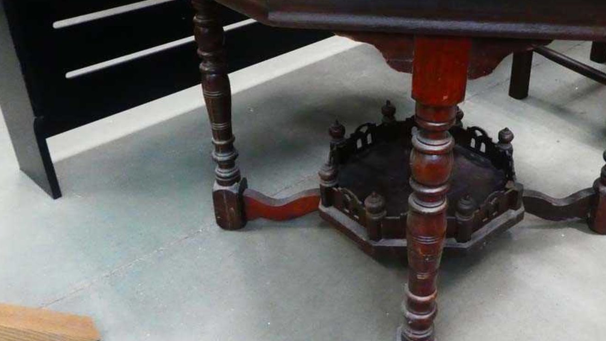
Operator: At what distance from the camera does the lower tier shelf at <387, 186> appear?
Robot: 175.7 centimetres.
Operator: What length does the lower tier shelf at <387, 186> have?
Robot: 40.1 centimetres.
